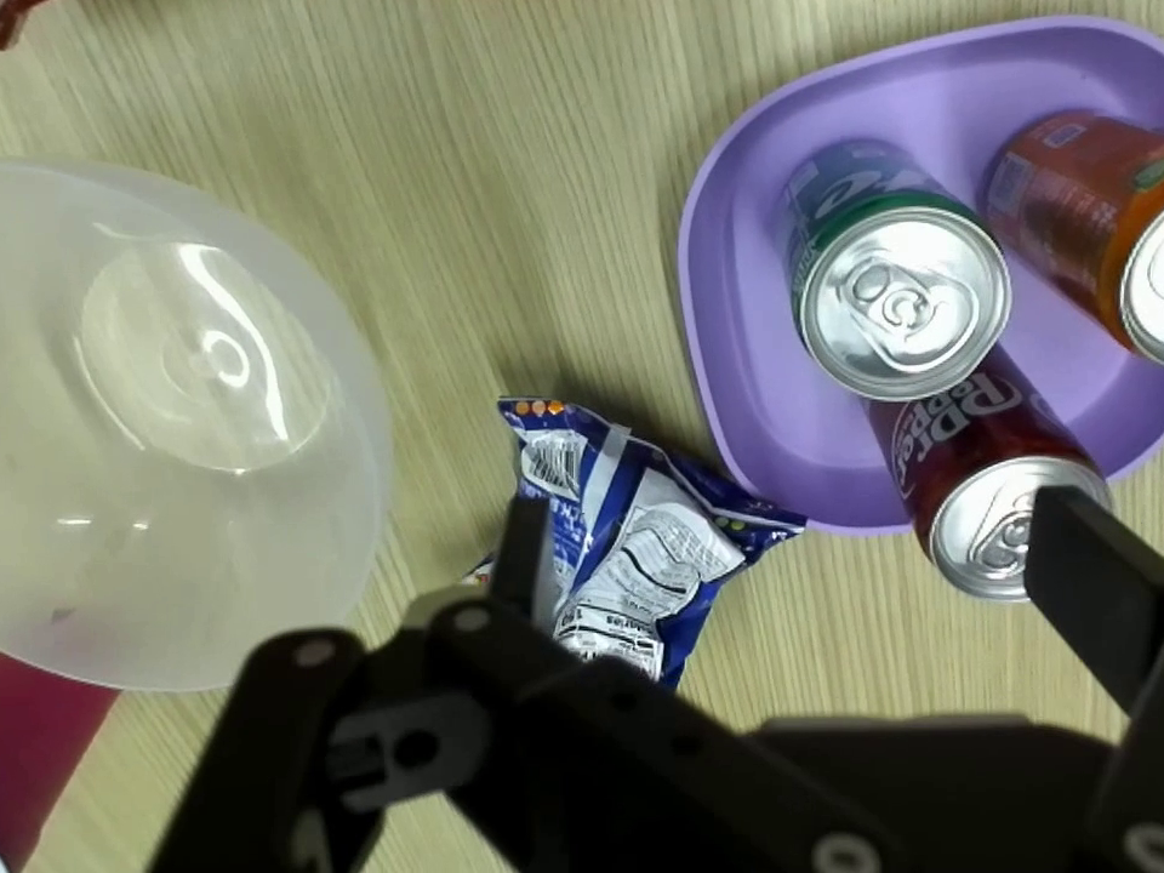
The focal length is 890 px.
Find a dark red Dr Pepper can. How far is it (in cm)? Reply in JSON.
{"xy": [986, 466], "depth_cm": 26.0}
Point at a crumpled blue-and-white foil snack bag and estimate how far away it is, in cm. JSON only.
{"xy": [643, 547], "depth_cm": 33.4}
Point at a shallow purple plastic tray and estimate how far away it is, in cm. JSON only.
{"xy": [745, 327], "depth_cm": 35.7}
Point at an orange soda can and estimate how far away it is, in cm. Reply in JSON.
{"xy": [1157, 237], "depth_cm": 23.1}
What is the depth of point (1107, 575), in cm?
13.5
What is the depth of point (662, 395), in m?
0.374
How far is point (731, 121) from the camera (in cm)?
32.3
